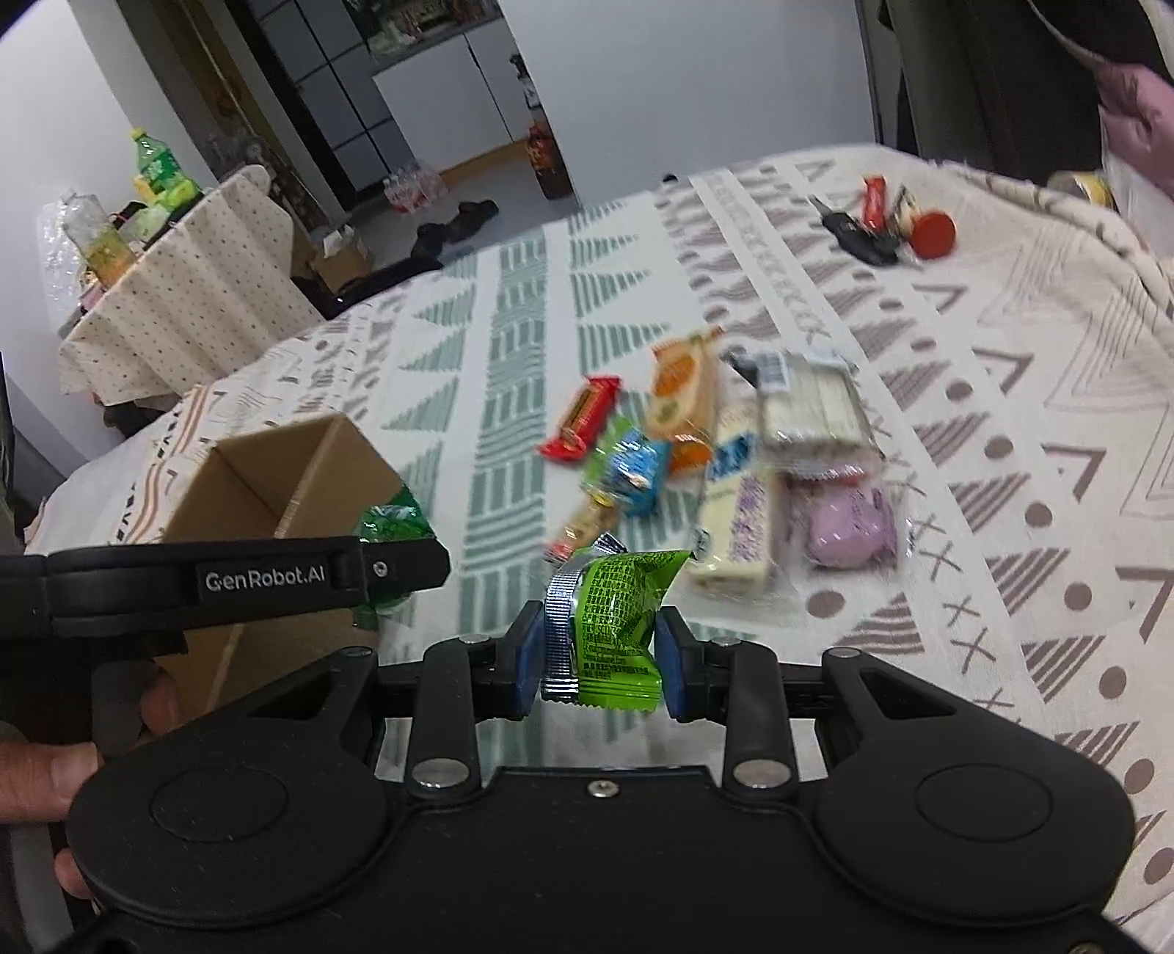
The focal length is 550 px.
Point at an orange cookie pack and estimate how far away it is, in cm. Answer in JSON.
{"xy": [682, 409], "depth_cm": 30.7}
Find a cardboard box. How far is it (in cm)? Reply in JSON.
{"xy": [307, 478], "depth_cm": 26.5}
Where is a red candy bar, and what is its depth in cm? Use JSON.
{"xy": [580, 425], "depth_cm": 34.9}
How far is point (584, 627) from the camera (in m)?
0.130
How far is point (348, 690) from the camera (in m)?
0.074
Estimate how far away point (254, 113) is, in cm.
221.2
